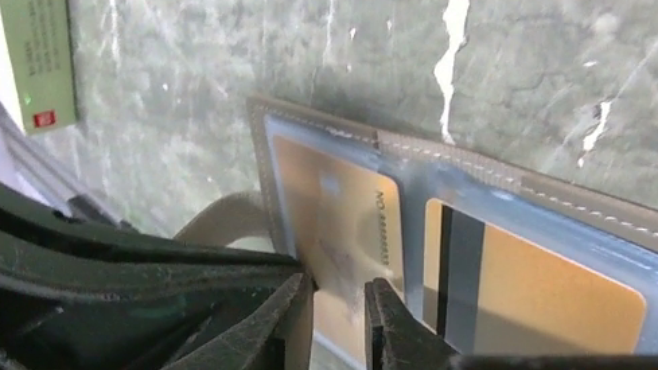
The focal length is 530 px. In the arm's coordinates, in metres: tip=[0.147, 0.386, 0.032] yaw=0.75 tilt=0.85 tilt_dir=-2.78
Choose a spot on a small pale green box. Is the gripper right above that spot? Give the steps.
Small pale green box: pixel (19, 27)
Where the gripper would land: (386, 260)
Error right in the image ≈ -0.236 m
Error up in the image ≈ 0.031 m
Image right, in the arm's axes = (cos(yaw), sin(yaw)) = (cos(0.75), sin(0.75)) = (0.732, 0.682)
Image up, in the arm's axes = (-sin(yaw), cos(yaw)) = (-0.682, 0.732)
Move = error right × image right + error up × image up = -0.236 × (0.732, 0.682) + 0.031 × (-0.682, 0.732) = (-0.194, -0.138) m
New position = tip + move = (0.147, 0.386) + (-0.194, -0.138) = (-0.047, 0.248) m
Length of the move = √((-0.194)² + (-0.138)²) = 0.238 m
Lined up (within 0.02 m)? 0.238 ≥ 0.02, so no
